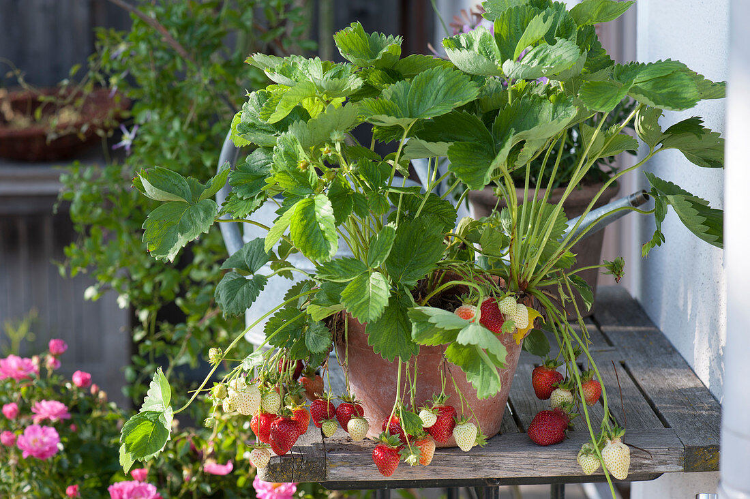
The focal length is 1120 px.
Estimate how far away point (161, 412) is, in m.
1.015
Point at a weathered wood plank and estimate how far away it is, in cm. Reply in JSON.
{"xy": [503, 459], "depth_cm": 106.4}
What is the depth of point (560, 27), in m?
0.990
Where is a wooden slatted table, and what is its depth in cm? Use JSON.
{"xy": [519, 459], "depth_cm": 106.2}
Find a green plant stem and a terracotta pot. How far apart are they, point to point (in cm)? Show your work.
Green plant stem: at (236, 341), depth ≈ 106.8 cm
Terracotta pot: at (427, 367), depth ≈ 105.8 cm
Difference across the image ≈ 18.4 cm
Depth difference = 106.8 - 105.8 = 1.0 cm
Straight-line distance = sqrt(difference across the image^2 + depth difference^2) = sqrt(18.4^2 + 1.0^2) = 18.4 cm
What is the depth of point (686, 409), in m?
1.169
